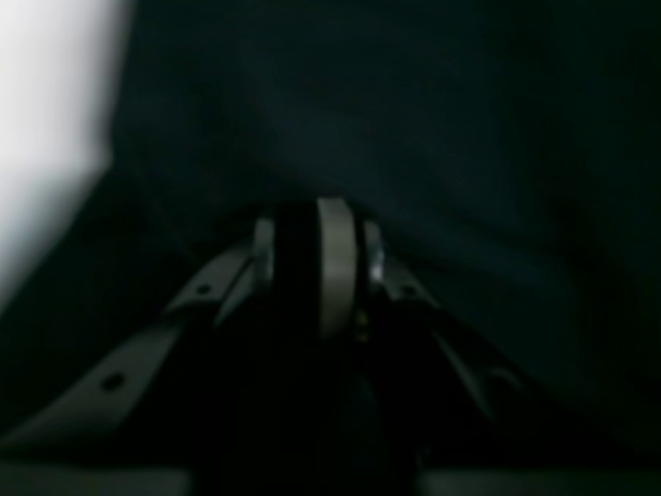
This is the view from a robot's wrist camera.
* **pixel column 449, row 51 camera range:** 13.5cm.
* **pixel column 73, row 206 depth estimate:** 13.2cm.
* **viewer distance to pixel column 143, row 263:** 12.7cm.
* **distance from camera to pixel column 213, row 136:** 13.3cm.
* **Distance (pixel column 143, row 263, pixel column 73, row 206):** 3.3cm.
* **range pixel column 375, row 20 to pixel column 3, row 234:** 14.8cm.
